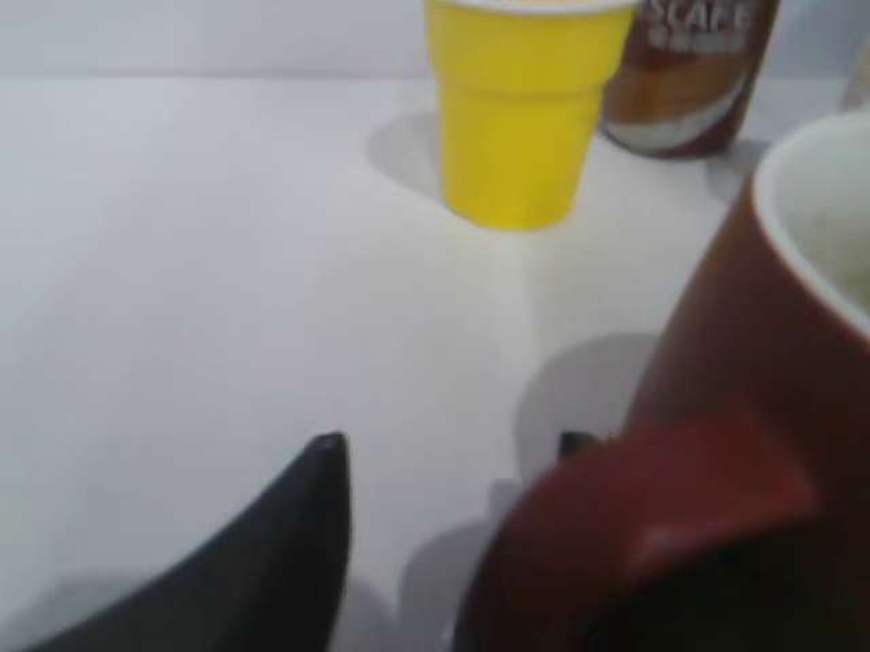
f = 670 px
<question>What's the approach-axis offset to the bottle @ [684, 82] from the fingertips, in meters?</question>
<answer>0.160 m</answer>
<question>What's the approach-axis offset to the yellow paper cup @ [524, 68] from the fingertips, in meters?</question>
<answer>0.097 m</answer>
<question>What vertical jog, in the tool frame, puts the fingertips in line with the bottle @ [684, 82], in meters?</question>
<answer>up by 0.063 m</answer>
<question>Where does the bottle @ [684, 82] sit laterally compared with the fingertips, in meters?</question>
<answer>right by 0.087 m</answer>
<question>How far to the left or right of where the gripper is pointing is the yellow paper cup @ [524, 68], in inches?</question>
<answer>right by 0.8 in</answer>
